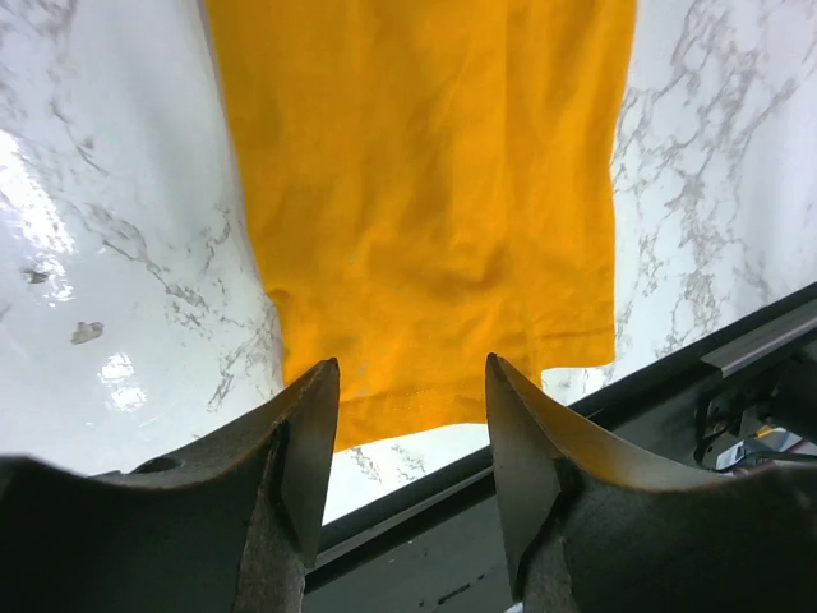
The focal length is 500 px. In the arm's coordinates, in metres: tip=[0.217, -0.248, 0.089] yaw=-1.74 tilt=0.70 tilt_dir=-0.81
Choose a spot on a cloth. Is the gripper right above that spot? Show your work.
Cloth: pixel (424, 141)
Where the gripper would land: (339, 307)
Offset right in the picture ≈ 0.037 m
Offset up in the picture ≈ 0.064 m
Picture right, in the arm's axes = (cos(yaw), sin(yaw)) = (cos(-1.74), sin(-1.74)) = (-0.168, -0.986)
Picture up, in the arm's axes = (-sin(yaw), cos(yaw)) = (0.986, -0.168)
Move = offset right * picture right + offset up * picture up = 0.037 * (-0.168, -0.986) + 0.064 * (0.986, -0.168) = (0.057, -0.047) m
Goal = tip + move = (0.217, -0.248) + (0.057, -0.047) = (0.274, -0.295) m
Distance to move = sqrt(0.057^2 + (-0.047)^2) = 0.074 m
Lined up (within 0.02 m)? 0.074 >= 0.02, so no
